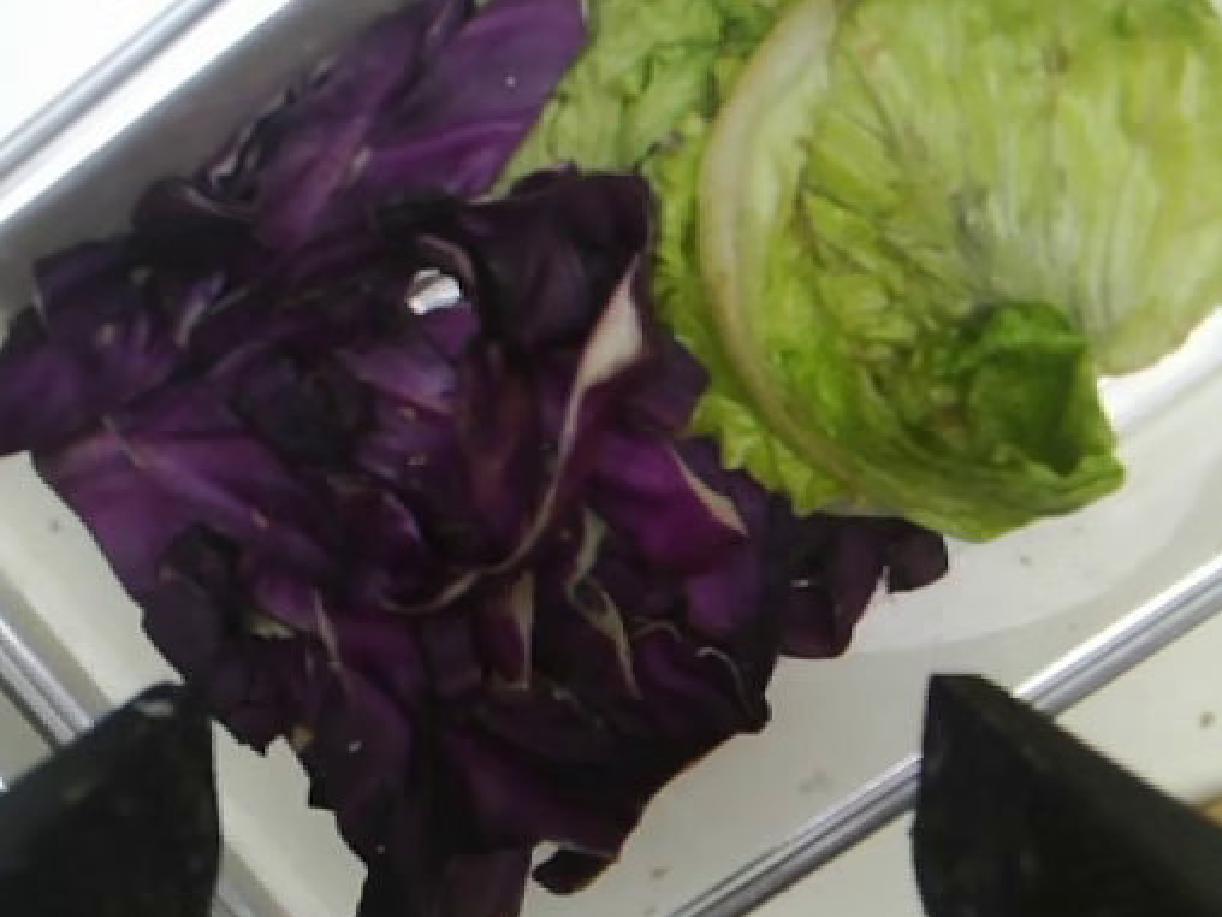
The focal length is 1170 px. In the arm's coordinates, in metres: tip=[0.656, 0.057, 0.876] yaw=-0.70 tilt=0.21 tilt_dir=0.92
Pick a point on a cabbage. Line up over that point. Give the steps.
Cabbage: pixel (441, 574)
Going straight down, the gripper lands at: (567, 593)
Gap right in the picture ~ -0.019 m
Gap up in the picture ~ 0.005 m
Picture right, in the arm's axes = (cos(yaw), sin(yaw)) = (cos(-0.70), sin(-0.70)) = (0.765, -0.644)
Picture up, in the arm's axes = (-sin(yaw), cos(yaw)) = (0.644, 0.765)
Move = gap right * picture right + gap up * picture up = -0.019 * (0.765, -0.644) + 0.005 * (0.644, 0.765) = (-0.011, 0.016) m
New position = tip + move = (0.656, 0.057) + (-0.011, 0.016) = (0.645, 0.073) m
Length of the move = sqrt((-0.011)**2 + 0.016**2) = 0.019 m
Lined up before the move (within 0.02 m)? 0.019 < 0.02, so yes
